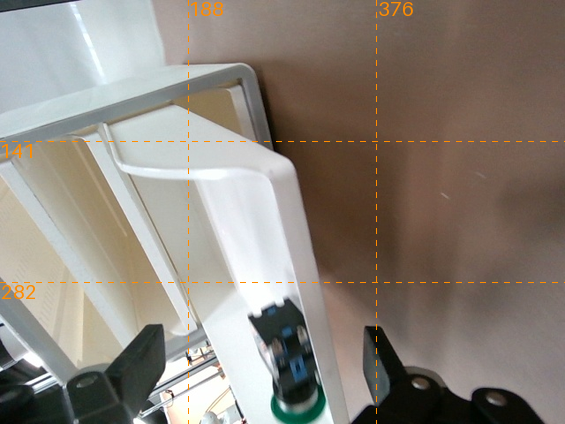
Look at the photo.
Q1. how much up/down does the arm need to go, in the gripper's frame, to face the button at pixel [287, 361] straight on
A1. down by 2.6 centimetres

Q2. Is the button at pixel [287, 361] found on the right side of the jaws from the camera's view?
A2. yes

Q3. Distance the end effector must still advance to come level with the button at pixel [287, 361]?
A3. approx. 3.3 centimetres

